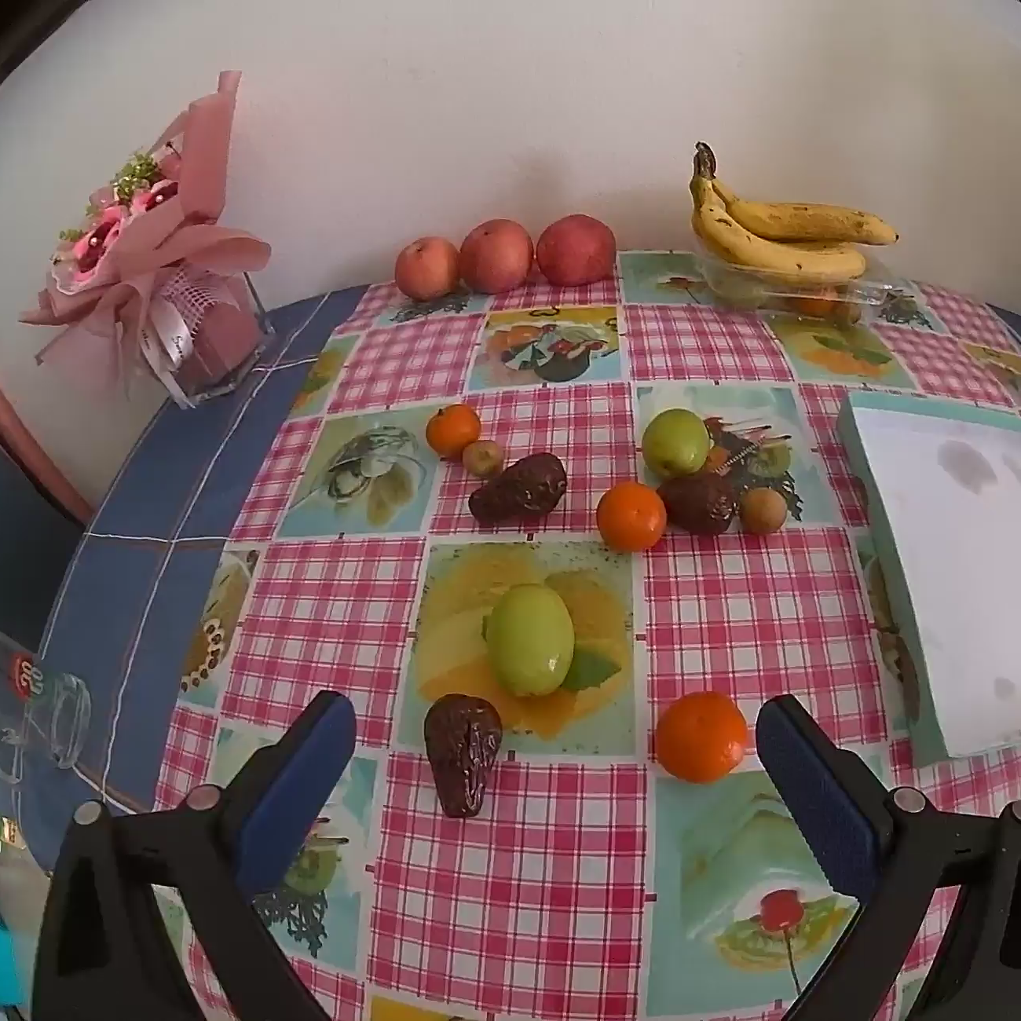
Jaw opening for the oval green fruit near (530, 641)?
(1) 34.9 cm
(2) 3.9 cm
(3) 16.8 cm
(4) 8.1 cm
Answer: (2) 3.9 cm
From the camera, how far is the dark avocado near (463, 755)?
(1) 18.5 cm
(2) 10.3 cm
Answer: (1) 18.5 cm
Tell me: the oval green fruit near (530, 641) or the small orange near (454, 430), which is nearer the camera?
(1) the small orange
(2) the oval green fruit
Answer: (2) the oval green fruit
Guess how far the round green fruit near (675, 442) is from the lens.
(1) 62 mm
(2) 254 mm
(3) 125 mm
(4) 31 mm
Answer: (2) 254 mm
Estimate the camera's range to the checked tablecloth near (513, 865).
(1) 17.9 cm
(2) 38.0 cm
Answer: (1) 17.9 cm
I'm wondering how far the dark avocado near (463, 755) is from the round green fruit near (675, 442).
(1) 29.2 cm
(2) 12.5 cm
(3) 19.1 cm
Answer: (3) 19.1 cm
